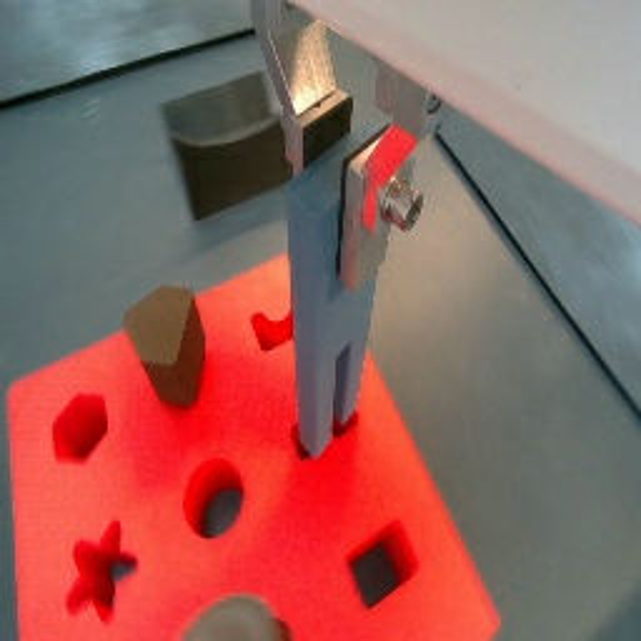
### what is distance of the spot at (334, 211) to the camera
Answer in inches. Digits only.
5.1

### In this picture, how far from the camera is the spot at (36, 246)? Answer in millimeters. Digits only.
377

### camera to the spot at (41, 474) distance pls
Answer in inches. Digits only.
9.3

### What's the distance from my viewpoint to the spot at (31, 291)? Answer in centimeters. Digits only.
35.5

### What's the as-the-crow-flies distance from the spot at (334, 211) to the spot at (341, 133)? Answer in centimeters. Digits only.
2.4

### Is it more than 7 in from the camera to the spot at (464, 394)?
Yes.

